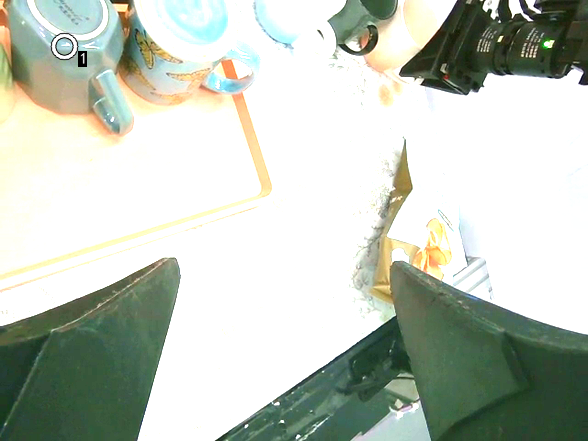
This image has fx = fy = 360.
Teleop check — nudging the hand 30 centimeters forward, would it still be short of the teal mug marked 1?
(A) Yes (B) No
B
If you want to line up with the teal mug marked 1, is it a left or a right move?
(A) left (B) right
A
